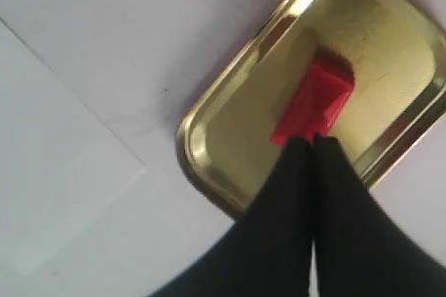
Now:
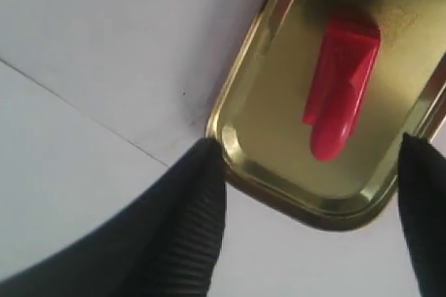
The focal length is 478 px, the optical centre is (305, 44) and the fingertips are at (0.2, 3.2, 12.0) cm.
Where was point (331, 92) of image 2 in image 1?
[304, 119]
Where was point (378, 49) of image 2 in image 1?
[350, 93]
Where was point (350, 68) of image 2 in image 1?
[324, 103]
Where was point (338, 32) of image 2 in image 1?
[319, 70]
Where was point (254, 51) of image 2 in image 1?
[240, 67]
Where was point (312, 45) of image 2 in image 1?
[293, 75]
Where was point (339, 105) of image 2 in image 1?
[309, 132]
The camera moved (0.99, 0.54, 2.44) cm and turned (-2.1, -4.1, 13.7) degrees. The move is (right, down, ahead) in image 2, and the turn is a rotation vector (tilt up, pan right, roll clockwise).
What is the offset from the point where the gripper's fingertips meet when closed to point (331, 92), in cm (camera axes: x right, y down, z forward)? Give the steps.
Match in image 1: (304, 119)
Lens distortion: small
With the camera's turn undone = (304, 119) rotated by (2.1, 4.1, -13.7) degrees = (354, 96)
Shift in x = 354 - 331 = 23 px
Pixels from centre = 354 - 305 = 49 px
Depth = (focal length × move right - pixels from centre × move ahead) / shift = (478 × 0.99 - 49 × 2.44) / 23 = (473.22 - 119.56) / 23 = 353.66 / 23 = 15.4 cm
Right of the camera = (x - centre x) × depth / focal length = (331 - 305) × 15.4 / 478 = 0.8 cm
Down from the camera = (y - centre y) × depth / focal length = (92 - 44) × 15.4 / 478 = 1.5 cm
From the fingertips = (right, down, depth) - fingertips = (0.8, 1.5, 15.4) - (0.2, 3.2, 12.0) = (0.6, -1.7, 3.4) cm
Between the fingers? no
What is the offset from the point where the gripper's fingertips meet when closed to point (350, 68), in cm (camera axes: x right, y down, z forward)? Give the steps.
Match in image 1: (324, 103)
Lens distortion: small
With the camera's turn undone = (324, 103) rotated by (2.1, 4.1, -13.7) degrees = (369, 75)
Shift in x = 369 - 350 = 19 px
Pixels from centre = 369 - 305 = 64 px
Depth = (focal length × move right - pixels from centre × move ahead) / shift = (478 × 0.99 - 64 × 2.44) / 19 = (473.22 - 156.16) / 19 = 317.06 / 19 = 16.7 cm
Right of the camera = (x - centre x) × depth / focal length = (350 - 305) × 16.7 / 478 = 1.6 cm
Down from the camera = (y - centre y) × depth / focal length = (68 - 44) × 16.7 / 478 = 0.8 cm
From the fingertips = (right, down, depth) - fingertips = (1.6, 0.8, 16.7) - (0.2, 3.2, 12.0) = (1.4, -2.4, 4.7) cm
Between the fingers? no
